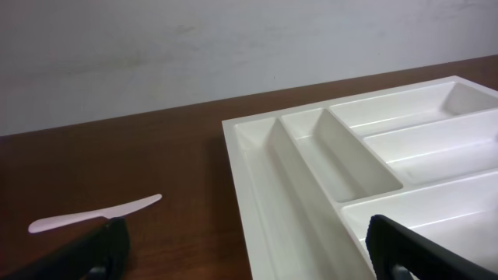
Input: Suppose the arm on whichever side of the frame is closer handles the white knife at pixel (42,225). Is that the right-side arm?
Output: no
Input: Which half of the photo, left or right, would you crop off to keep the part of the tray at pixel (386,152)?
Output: left
